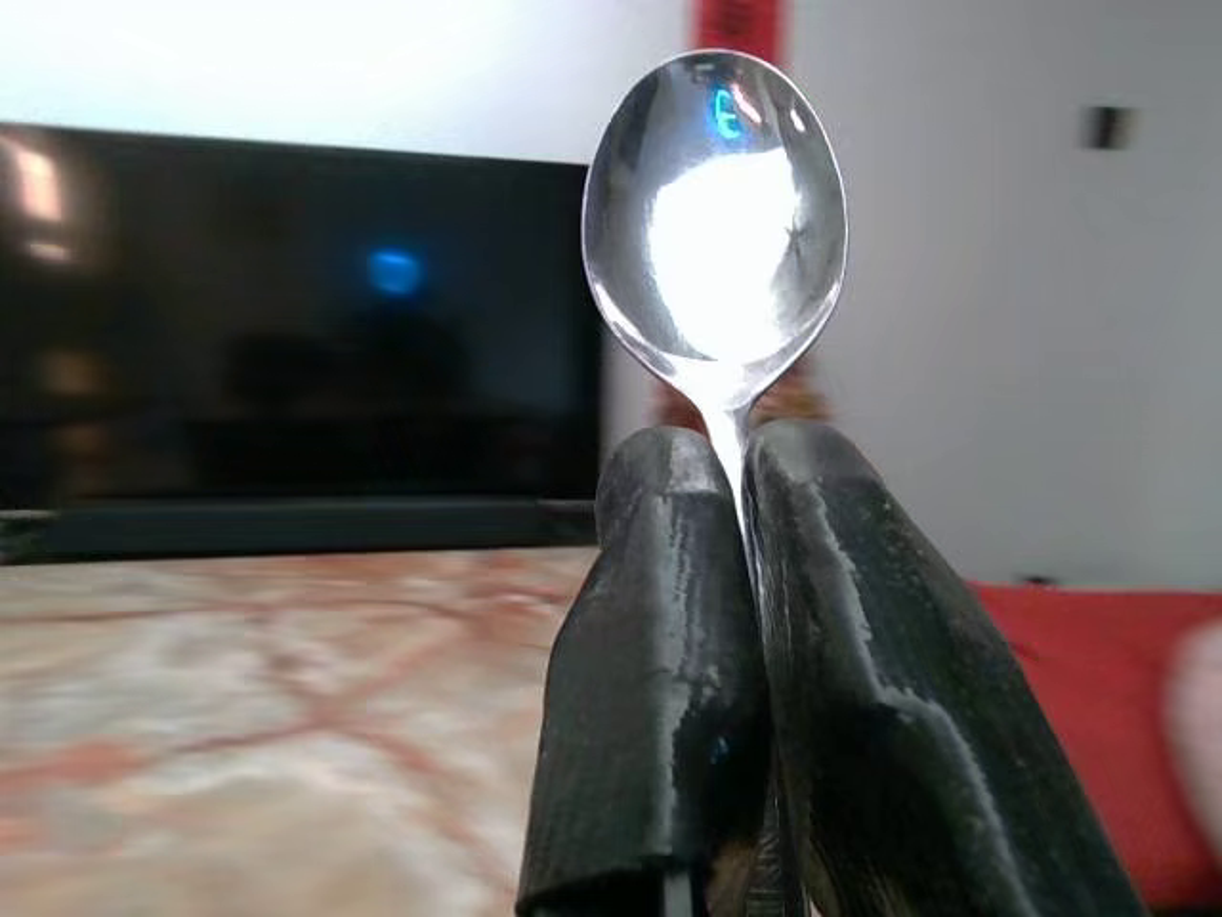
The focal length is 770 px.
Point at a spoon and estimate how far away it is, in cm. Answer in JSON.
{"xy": [715, 224], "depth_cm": 11.3}
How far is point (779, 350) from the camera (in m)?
0.108
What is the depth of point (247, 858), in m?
0.340
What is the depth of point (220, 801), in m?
0.379
